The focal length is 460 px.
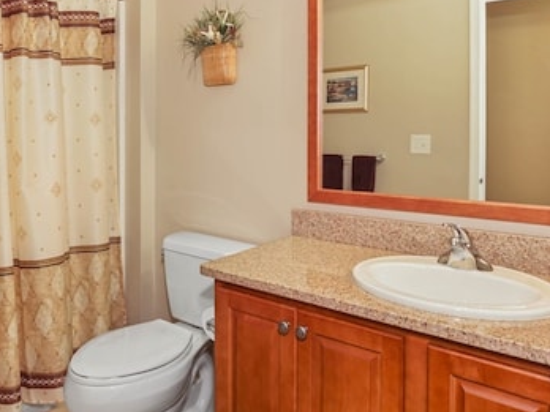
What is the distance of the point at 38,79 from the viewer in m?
1.79

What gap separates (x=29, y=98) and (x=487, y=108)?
5.54 feet

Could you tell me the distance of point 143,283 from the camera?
7.40 feet

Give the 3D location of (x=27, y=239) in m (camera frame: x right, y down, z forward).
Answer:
(-1.02, 0.14, 1.83)

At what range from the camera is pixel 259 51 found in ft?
6.04

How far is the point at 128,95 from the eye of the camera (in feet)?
7.11

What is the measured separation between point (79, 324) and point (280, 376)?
1.16m

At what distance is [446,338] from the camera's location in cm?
107

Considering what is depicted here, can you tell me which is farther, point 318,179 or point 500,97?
point 318,179

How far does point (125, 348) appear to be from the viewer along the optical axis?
1.67 meters

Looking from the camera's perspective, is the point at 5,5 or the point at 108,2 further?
the point at 108,2

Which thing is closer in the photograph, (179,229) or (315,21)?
(315,21)

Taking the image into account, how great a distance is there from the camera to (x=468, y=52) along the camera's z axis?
149 centimetres

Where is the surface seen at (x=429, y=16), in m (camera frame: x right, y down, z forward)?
(0.50, -0.63, 1.53)

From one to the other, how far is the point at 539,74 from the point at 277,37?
89cm

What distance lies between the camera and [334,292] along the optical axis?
4.07 ft

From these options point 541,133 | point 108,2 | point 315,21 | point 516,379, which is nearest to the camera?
point 516,379

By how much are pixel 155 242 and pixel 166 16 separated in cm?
110

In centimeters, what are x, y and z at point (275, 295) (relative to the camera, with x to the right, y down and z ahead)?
(0, 24, 132)

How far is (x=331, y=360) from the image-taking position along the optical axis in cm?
124

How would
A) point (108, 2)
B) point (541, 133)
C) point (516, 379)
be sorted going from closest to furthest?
point (516, 379)
point (541, 133)
point (108, 2)

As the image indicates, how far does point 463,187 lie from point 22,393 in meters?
1.88

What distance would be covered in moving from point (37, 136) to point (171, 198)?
0.67 m
